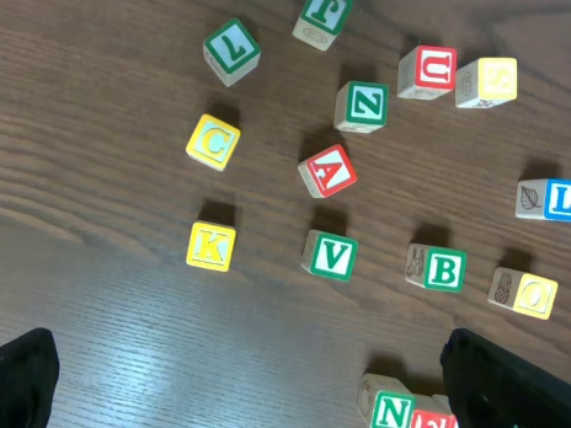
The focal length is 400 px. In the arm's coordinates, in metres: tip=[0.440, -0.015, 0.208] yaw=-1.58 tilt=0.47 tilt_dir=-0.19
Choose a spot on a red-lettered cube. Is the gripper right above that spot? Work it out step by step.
Red-lettered cube: at (428, 64)
Going straight down, the gripper lands at: (220, 262)
Gap right in the image: about 0.147 m
Gap up in the image: about 0.142 m
Image right, in the arm's axes = (cos(yaw), sin(yaw)) = (cos(-1.58), sin(-1.58)) = (-0.009, -1.000)
Image up, in the arm's axes = (-sin(yaw), cos(yaw)) = (1.000, -0.009)
Move = gap right * image right + gap up * image up = 0.147 * (-0.009, -1.000) + 0.142 * (1.000, -0.009) = (0.141, -0.148) m
Target = tip + move = (0.440, -0.015) + (0.141, -0.148) = (0.581, -0.163) m
Length of the move = sqrt(0.141^2 + (-0.148)^2) = 0.204 m
Lined up (within 0.02 m)? 0.204 >= 0.02, so no
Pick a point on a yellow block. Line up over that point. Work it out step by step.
Yellow block: at (214, 137)
Going straight down, the gripper lands at: (220, 262)
Gap right in the image: about -0.006 m
Gap up in the image: about 0.087 m
Image right, in the arm's axes = (cos(yaw), sin(yaw)) = (cos(-1.58), sin(-1.58)) = (-0.009, -1.000)
Image up, in the arm's axes = (-sin(yaw), cos(yaw)) = (1.000, -0.009)
Move = gap right * image right + gap up * image up = -0.006 * (-0.009, -1.000) + 0.087 * (1.000, -0.009) = (0.087, 0.005) m
Target = tip + move = (0.440, -0.015) + (0.087, 0.005) = (0.527, -0.010) m
Length of the move = sqrt(0.087^2 + 0.005^2) = 0.087 m
Lined up before moving (within 0.02 m)? 0.087 >= 0.02, so no
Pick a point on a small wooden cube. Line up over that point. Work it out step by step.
Small wooden cube: at (487, 75)
Going straight down, the gripper lands at: (220, 262)
Gap right in the image: about 0.192 m
Gap up in the image: about 0.137 m
Image right, in the arm's axes = (cos(yaw), sin(yaw)) = (cos(-1.58), sin(-1.58)) = (-0.009, -1.000)
Image up, in the arm's axes = (-sin(yaw), cos(yaw)) = (1.000, -0.009)
Move = gap right * image right + gap up * image up = 0.192 * (-0.009, -1.000) + 0.137 * (1.000, -0.009) = (0.135, -0.193) m
Target = tip + move = (0.440, -0.015) + (0.135, -0.193) = (0.575, -0.208) m
Length of the move = sqrt(0.135^2 + (-0.193)^2) = 0.236 m
Lined up before moving (within 0.02 m)? 0.236 >= 0.02, so no
